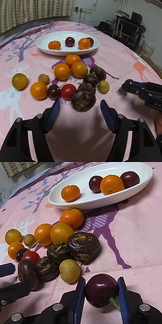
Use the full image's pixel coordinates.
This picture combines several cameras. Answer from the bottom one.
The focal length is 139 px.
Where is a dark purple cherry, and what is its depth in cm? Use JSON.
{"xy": [98, 288], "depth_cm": 10.8}
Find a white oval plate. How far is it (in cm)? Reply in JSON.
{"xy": [92, 205], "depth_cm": 23.0}
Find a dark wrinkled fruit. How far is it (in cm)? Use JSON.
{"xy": [28, 274], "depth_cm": 15.3}
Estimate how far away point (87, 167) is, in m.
0.504
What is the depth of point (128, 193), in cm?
22.1
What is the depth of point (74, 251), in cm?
16.8
